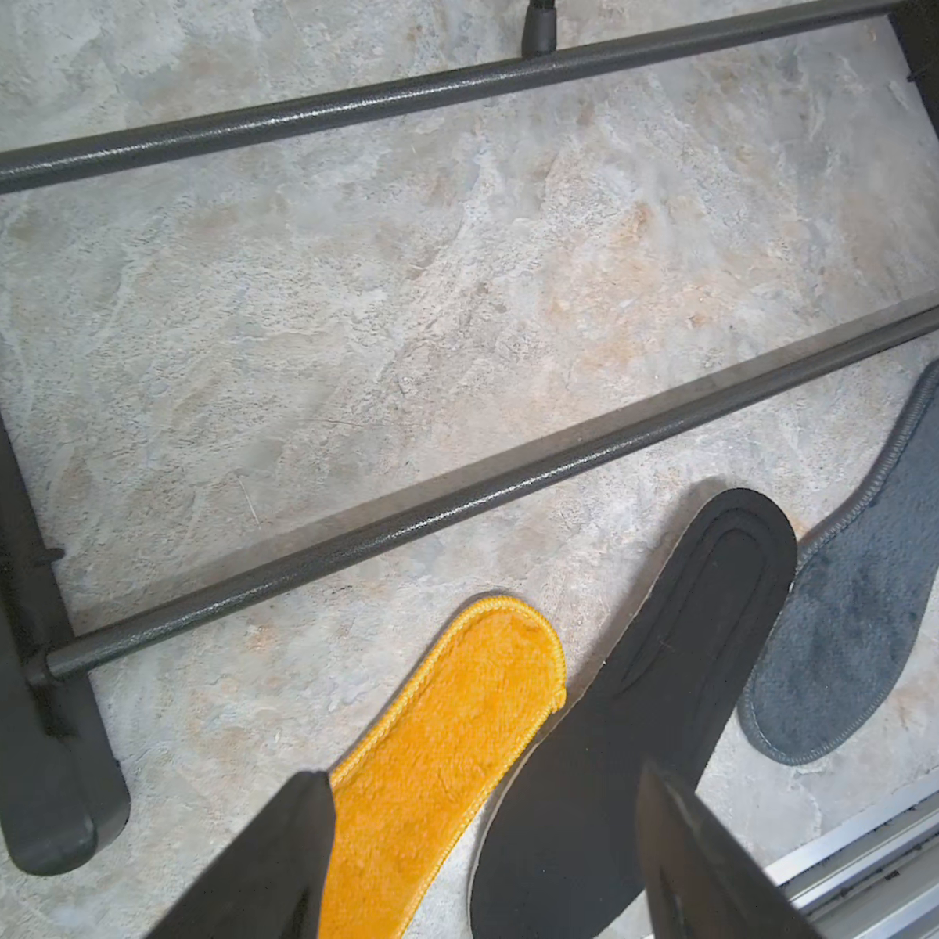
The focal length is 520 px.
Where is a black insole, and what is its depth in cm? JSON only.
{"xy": [558, 865], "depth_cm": 23.2}
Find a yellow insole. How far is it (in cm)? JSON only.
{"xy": [411, 787], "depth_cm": 22.4}
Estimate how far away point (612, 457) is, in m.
0.256
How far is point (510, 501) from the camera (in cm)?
25.4
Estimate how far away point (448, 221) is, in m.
0.264
